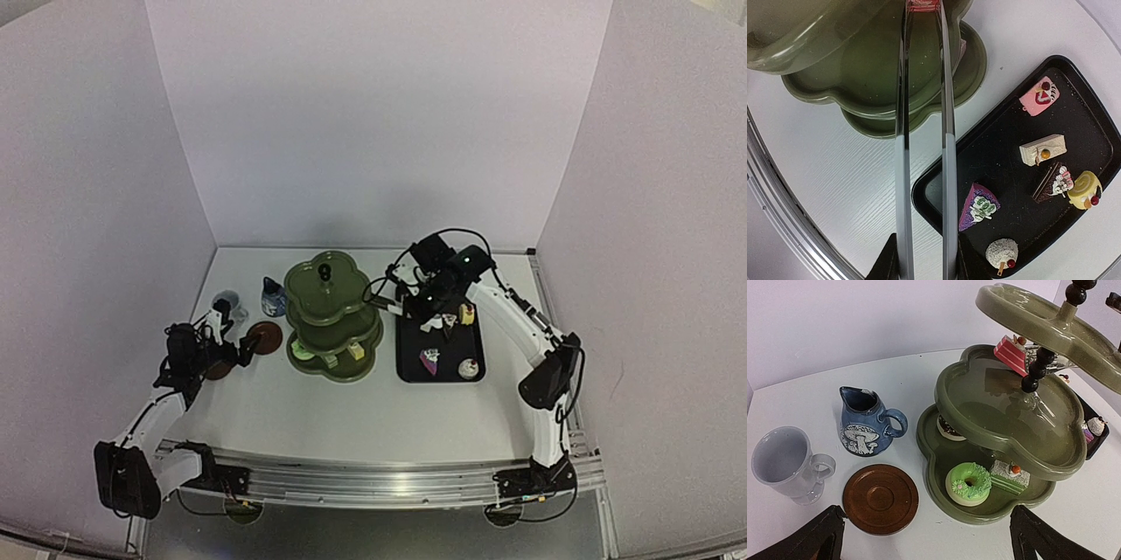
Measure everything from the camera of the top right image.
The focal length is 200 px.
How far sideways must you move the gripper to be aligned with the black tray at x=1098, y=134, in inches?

Right by 11.9 inches

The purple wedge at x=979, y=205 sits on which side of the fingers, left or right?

Right

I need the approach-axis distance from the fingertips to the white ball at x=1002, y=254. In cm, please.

9.9 centimetres

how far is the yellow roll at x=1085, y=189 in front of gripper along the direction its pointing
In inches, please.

4.7 inches

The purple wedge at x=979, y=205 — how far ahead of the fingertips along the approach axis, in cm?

13.6 centimetres

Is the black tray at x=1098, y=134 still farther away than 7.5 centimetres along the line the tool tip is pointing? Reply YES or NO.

YES

